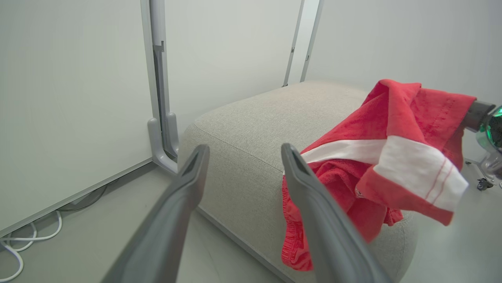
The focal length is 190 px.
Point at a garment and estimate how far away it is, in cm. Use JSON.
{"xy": [384, 161], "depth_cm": 16.3}
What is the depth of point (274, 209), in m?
0.363
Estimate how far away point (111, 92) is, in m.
0.553
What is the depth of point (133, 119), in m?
0.641
